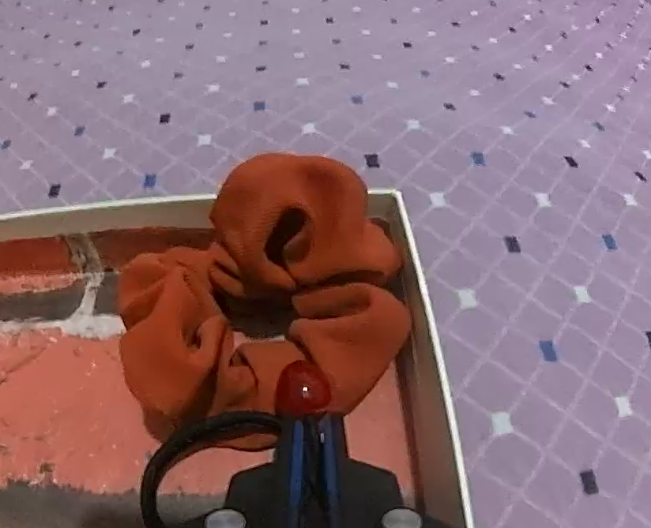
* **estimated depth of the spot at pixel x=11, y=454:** 13.2 cm
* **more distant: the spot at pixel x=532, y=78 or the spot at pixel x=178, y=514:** the spot at pixel x=532, y=78
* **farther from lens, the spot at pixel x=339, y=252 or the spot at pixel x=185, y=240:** the spot at pixel x=185, y=240
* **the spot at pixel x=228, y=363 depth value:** 13.1 cm
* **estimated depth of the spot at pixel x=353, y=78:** 28.5 cm
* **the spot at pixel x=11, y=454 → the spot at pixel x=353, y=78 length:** 26.6 cm
